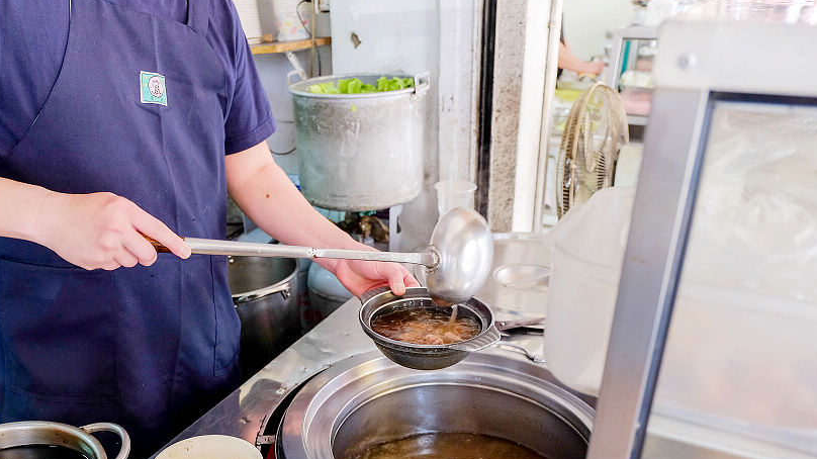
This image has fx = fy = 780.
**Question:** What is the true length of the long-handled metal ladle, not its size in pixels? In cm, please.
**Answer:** roughly 41.7 centimeters

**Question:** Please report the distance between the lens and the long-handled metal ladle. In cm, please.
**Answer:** roughly 94.4 centimeters

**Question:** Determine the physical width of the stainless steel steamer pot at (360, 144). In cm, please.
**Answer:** roughly 25.8 centimeters

